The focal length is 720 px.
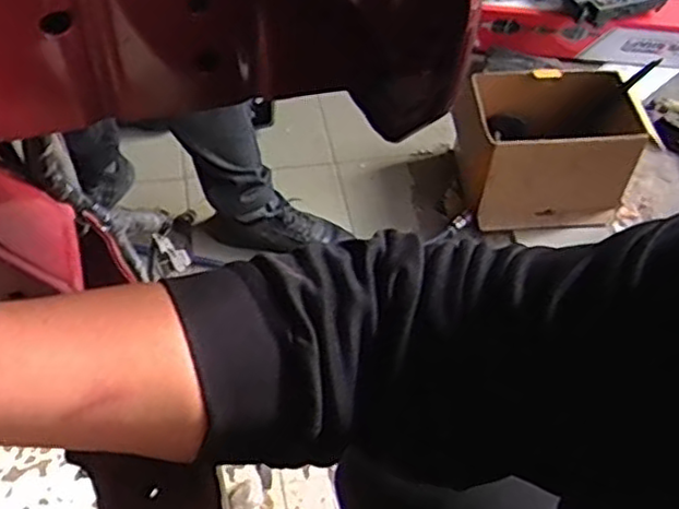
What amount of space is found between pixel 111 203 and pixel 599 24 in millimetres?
1171

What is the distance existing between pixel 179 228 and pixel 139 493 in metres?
0.959

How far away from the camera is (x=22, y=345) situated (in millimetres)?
318

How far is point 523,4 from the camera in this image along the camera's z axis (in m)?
1.649

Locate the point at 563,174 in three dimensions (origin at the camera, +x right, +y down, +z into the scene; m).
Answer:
(0.411, -0.147, 1.321)

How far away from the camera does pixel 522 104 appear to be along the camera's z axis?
55.48 inches

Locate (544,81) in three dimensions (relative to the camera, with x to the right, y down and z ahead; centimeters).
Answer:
(38.7, -32.7, 136.6)

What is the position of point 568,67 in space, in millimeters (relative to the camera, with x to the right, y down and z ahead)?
(569, -466, 1796)

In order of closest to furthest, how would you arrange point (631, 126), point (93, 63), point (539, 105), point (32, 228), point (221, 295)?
point (93, 63) → point (221, 295) → point (32, 228) → point (631, 126) → point (539, 105)

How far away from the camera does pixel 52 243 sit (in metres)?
0.462

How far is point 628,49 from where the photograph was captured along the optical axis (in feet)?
5.773

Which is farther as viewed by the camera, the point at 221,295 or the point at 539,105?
the point at 539,105

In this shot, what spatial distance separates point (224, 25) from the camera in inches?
12.26

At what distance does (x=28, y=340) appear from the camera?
32.0cm

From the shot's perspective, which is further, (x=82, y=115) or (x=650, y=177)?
(x=650, y=177)

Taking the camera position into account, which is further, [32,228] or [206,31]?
[32,228]

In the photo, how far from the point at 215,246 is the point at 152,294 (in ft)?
3.245

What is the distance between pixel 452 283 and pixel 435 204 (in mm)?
1103

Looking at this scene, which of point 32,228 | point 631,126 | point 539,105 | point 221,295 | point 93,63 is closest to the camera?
point 93,63

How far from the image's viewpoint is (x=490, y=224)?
54.69 inches

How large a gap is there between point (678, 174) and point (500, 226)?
0.469 meters

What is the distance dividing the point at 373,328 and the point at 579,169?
41.46 inches

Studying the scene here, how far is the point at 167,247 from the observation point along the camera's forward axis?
65.2 centimetres
